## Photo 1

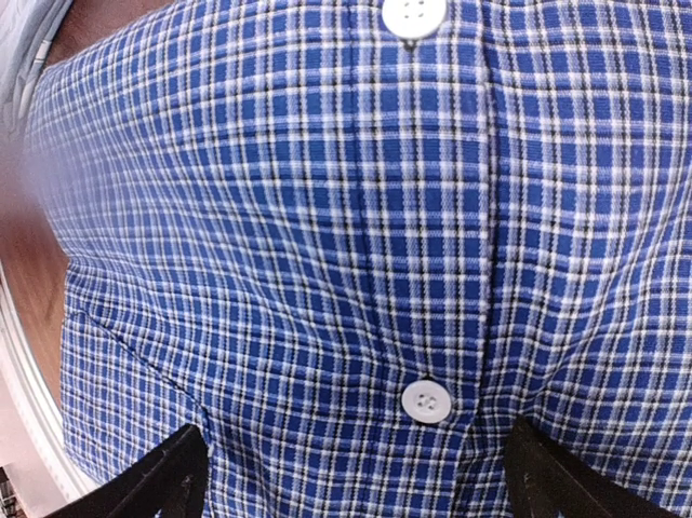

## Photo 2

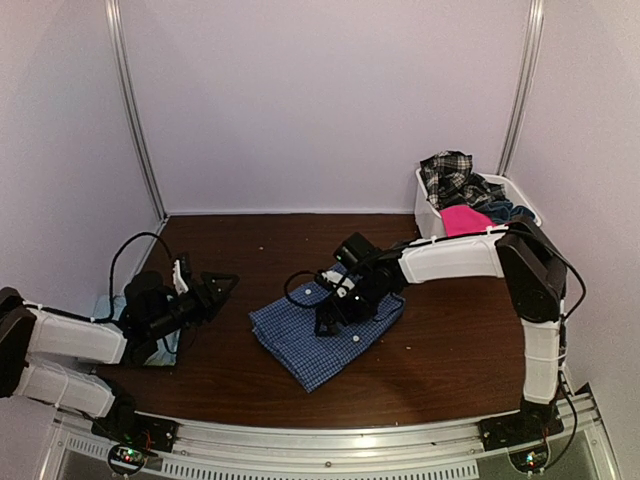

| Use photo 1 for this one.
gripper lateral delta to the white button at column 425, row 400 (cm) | right 2 |
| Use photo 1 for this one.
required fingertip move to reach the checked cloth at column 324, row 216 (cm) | left 1, then up 6, then forward 2 |
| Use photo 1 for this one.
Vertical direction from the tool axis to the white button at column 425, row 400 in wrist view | up |
